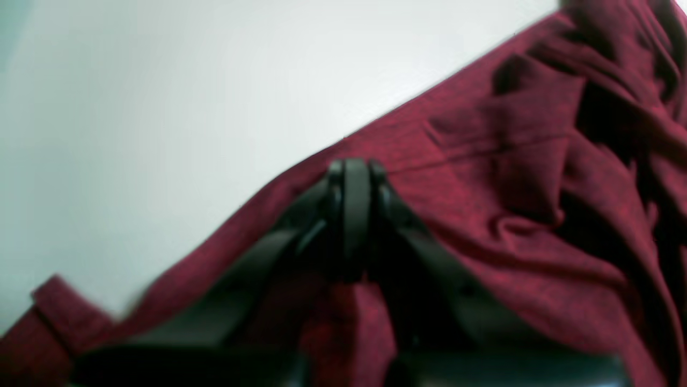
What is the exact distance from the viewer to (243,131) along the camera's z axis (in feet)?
0.425

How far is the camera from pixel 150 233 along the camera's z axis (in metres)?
0.115

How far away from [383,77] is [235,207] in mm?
96

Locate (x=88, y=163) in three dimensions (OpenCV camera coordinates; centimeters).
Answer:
(-10.4, -1.3, 11.5)

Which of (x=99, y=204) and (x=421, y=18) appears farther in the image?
(x=421, y=18)

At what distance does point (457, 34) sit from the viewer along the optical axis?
0.161 metres

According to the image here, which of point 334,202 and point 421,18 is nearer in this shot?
point 334,202

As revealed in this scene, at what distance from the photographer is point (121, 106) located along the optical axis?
0.121 m

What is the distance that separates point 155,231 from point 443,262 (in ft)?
0.358

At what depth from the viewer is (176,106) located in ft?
0.412

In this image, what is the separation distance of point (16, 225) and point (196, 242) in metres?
0.064

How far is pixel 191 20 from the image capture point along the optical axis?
134 mm

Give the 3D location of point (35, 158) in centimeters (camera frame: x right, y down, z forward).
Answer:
(-12.3, -1.5, 11.2)

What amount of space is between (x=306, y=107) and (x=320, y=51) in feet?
0.101

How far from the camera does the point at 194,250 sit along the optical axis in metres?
0.116

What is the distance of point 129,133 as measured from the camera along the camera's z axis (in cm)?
12.0

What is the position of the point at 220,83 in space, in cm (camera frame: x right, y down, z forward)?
(-5.8, -5.1, 13.1)

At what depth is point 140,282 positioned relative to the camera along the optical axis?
11.1cm

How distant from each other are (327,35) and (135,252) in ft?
0.424

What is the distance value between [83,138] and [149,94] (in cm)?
3.1
